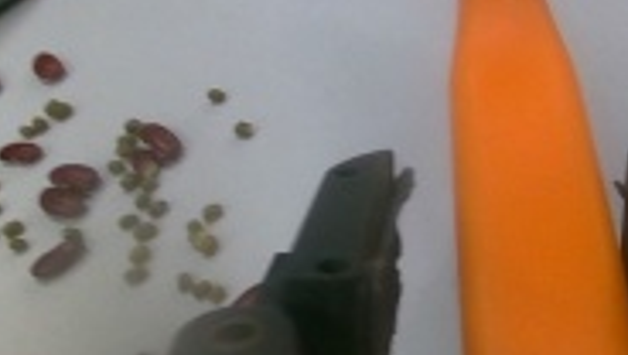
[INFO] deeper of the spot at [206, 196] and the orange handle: spot at [206, 196]
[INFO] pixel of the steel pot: Not visible
